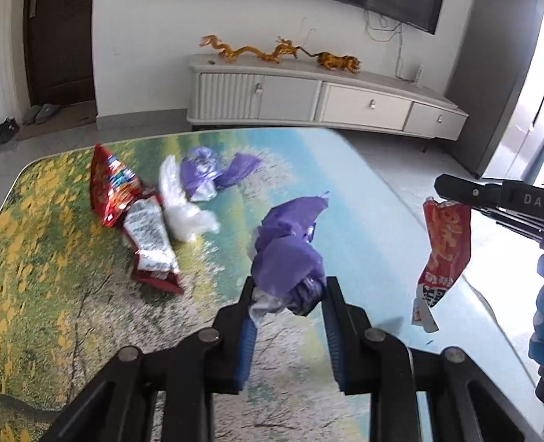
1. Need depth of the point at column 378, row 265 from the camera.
The camera is 26.3 centimeters from the point at column 378, row 265.
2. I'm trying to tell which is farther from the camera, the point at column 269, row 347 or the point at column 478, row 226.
The point at column 478, row 226 is the farther one.
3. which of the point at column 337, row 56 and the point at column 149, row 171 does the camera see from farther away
The point at column 337, row 56 sits farther back.
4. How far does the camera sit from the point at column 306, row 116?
Roughly 130.7 centimeters from the viewpoint.
